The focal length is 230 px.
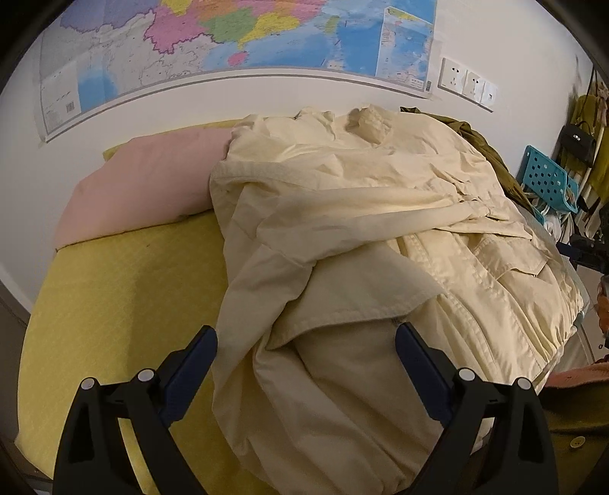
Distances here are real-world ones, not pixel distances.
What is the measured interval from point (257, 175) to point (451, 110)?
589 mm

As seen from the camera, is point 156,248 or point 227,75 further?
point 227,75

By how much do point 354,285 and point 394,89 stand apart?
51.0 cm

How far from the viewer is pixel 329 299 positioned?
12.9 cm

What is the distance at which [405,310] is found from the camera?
11.6 cm

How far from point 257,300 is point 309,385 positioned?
0.055 metres

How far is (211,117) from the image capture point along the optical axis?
0.379 m

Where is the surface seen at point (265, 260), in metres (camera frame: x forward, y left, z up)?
(0.145, 0.024, 0.000)

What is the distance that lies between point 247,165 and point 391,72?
424mm

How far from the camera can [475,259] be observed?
203 mm

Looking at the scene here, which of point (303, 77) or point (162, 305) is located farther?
point (303, 77)

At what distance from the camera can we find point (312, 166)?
237 mm

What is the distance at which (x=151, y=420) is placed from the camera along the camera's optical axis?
0.147 feet

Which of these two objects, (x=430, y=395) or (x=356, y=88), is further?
(x=356, y=88)

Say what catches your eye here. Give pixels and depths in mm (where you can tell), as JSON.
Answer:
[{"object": "blue perforated rack", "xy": [548, 178]}, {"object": "yellow sheet", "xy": [113, 297], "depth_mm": 181}, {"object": "pink pillow", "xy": [145, 182], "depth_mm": 222}, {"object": "large cream jacket", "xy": [365, 244], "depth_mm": 153}]

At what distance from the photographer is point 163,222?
0.240 metres

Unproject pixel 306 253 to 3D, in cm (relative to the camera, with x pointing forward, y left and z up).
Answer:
(14.3, -0.2, 0.4)

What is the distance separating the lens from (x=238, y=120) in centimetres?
39.7
